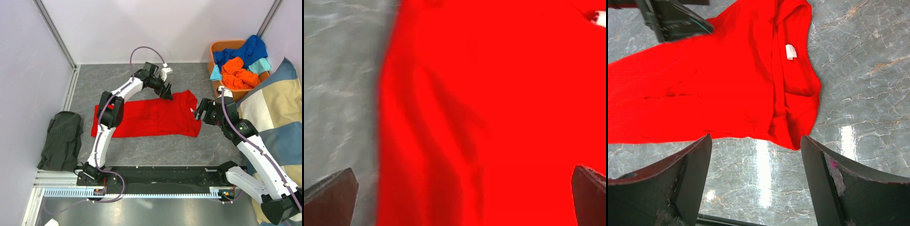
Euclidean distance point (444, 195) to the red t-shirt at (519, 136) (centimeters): 5.3
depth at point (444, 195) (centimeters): 19.0
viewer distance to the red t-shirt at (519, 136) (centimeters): 21.0
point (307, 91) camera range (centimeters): 18.4
